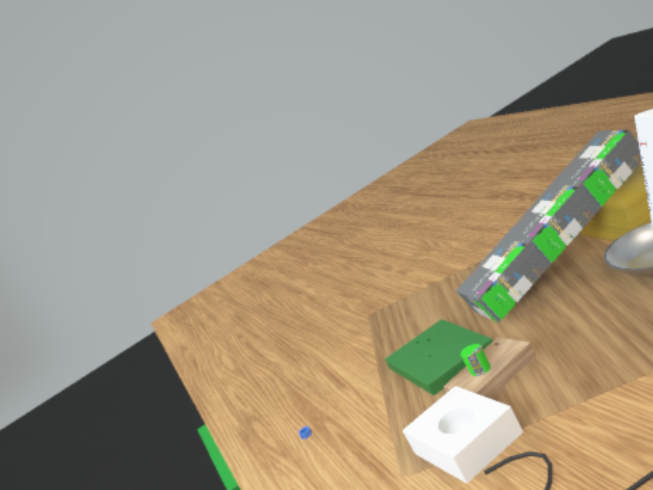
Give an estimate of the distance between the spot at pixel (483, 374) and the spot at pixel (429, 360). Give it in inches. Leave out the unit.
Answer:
3
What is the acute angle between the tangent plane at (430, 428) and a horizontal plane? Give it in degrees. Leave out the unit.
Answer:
1
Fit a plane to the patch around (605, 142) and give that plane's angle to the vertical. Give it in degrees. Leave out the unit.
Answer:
73
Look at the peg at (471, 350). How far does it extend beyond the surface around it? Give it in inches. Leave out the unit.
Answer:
1
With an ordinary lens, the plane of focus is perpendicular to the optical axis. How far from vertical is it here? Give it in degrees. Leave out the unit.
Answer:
15
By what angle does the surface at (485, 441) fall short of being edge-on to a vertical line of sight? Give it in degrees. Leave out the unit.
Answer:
1
